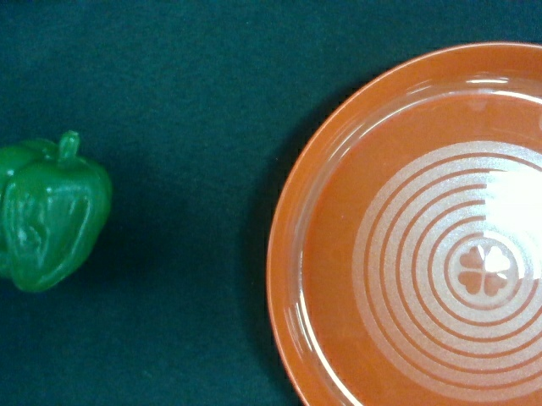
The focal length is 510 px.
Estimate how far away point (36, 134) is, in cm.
23.0
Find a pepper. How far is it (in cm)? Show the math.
Pixel: (51, 216)
Edges: (56, 144), (56, 284)
Apparent span = 284 - 144 = 140 px
Real span: about 5.6 cm
Distance = focal length * real span / apparent span = 510 * 5.6 / 140 = 20.4 cm
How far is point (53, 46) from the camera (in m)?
0.23
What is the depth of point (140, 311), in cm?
22.8
